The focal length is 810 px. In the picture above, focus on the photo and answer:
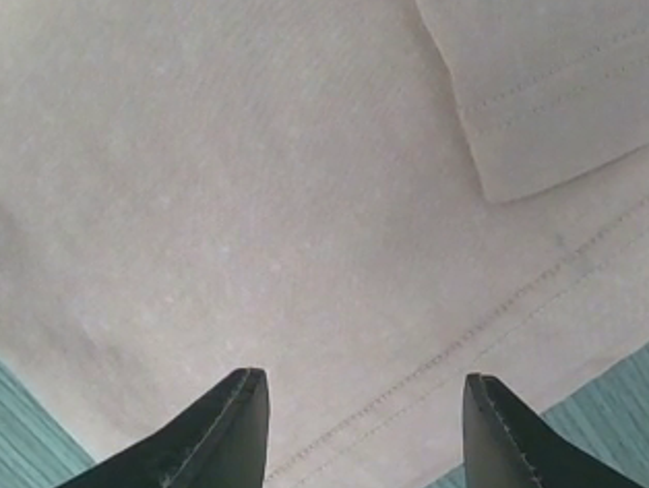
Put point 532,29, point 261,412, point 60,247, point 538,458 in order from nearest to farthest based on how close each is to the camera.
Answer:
point 538,458
point 261,412
point 532,29
point 60,247

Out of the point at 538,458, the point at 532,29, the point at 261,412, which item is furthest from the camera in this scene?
the point at 532,29

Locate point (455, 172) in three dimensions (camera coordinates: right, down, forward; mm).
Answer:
(33, -18, 201)

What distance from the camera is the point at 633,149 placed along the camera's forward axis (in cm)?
19.7

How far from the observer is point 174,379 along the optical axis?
219 millimetres

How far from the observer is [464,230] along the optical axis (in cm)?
20.4

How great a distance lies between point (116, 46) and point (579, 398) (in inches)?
5.89

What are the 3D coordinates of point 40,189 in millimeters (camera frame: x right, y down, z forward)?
(-70, -13, 205)

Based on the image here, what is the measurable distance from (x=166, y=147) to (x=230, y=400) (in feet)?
0.30

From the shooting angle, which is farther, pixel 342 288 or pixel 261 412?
pixel 342 288

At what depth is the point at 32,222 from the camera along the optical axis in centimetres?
20.8

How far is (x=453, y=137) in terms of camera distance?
0.20 m

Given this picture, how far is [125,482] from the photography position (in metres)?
0.09

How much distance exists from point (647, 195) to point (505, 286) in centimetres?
4.2

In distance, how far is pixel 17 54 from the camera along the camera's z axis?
196mm

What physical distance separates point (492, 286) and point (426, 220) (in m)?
0.03

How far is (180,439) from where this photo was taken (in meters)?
0.11

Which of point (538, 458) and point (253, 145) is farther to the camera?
point (253, 145)

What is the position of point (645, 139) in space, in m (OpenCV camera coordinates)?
(0.079, -0.026, 0.196)

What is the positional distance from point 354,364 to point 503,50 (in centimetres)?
8.9

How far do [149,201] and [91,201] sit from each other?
0.01 meters

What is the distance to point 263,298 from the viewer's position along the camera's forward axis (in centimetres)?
21.2
